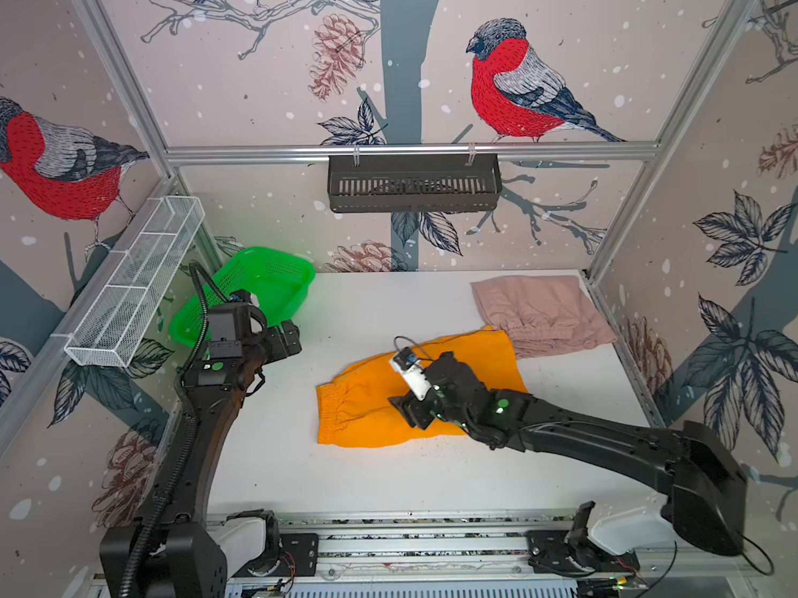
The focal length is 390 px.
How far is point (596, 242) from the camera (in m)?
1.181
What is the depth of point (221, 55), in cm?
81.1
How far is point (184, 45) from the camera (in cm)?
77.7
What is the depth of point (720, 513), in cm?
38.3
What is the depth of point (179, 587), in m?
0.389
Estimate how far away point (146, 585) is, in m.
0.403
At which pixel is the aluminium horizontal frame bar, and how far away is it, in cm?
(635, 152), 93.9 cm
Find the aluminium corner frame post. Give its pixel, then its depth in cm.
(735, 14), 72.9 cm
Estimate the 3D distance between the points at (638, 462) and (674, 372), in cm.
60.7
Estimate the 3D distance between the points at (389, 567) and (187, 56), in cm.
109.3
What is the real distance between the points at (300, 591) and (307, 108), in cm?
99.5
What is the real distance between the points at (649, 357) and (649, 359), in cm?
1.0
